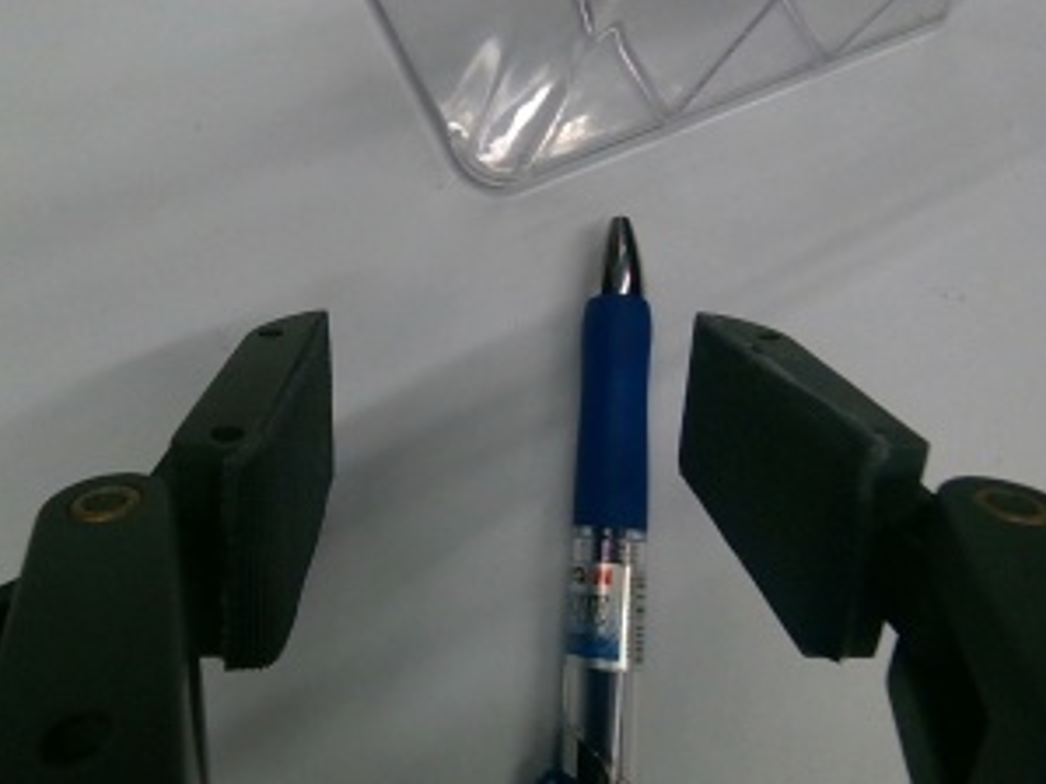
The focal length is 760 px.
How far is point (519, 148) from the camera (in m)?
0.14
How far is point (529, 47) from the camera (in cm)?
14.7
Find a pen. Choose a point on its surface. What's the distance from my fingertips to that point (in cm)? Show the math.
Where the fingertips would meet: pixel (523, 414), depth ≈ 11.4 cm
Pen: pixel (610, 505), depth ≈ 11.8 cm
Ahead = object depth - fingertip depth = 11.8 - 11.4 = 0.4 cm
Right of the fingertips ≈ 1.4 cm
Down from the fingertips ≈ 1.5 cm
Total distance = sqrt(ahead^2 + right^2 + down^2) = sqrt(0.4^2 + 1.4^2 + 1.5^2) = 2.1 cm
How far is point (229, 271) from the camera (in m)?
0.13
